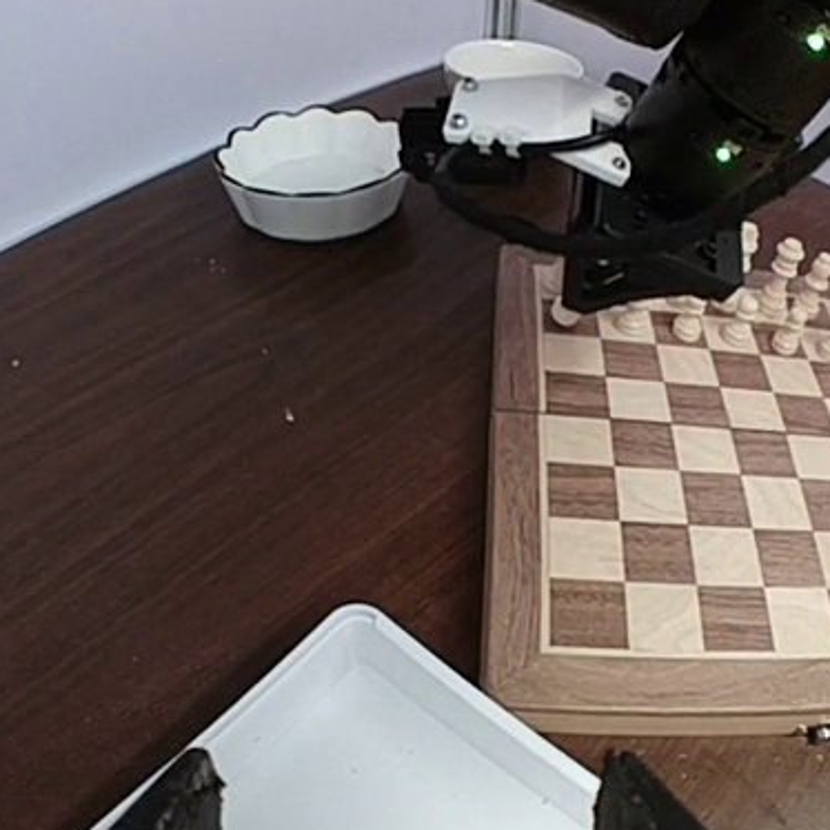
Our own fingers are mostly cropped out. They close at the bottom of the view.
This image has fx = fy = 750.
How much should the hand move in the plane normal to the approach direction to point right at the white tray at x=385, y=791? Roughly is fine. 8 mm left, then 139 mm down.
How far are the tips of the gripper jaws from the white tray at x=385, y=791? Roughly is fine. Around 172 mm.
